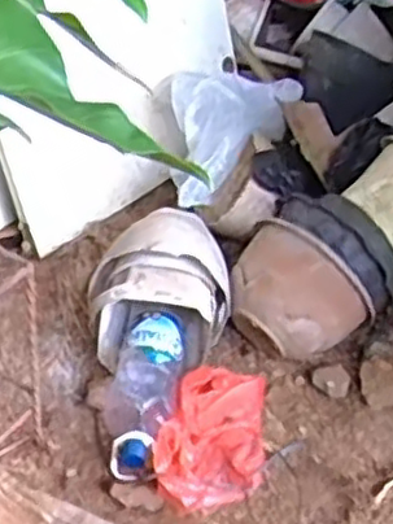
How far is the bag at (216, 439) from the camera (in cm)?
109.1
